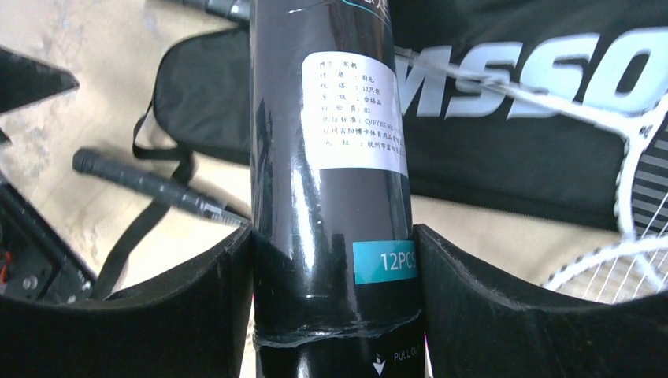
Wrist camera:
Along the viewing direction, how far away is the long black bag @ (512, 142) in mm?
237 mm.
Estimate, in the real 3D scene, the distance from the long black bag @ (512, 142) to the dark cylindrical tube @ (331, 157). Measure in mm.
174 mm.
Identify the one closer to the camera: the spot at (636, 155) or the dark cylindrical tube @ (331, 157).
The dark cylindrical tube @ (331, 157).
